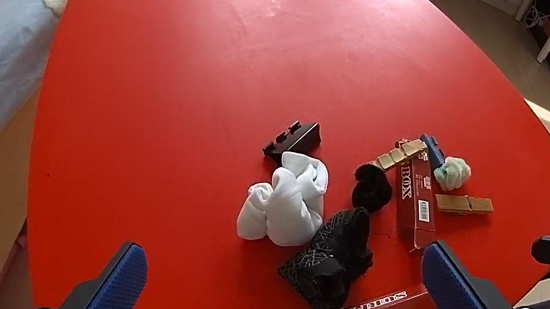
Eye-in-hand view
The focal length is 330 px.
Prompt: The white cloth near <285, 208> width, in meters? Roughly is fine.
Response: 0.05

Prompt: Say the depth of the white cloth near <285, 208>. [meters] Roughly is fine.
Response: 0.17

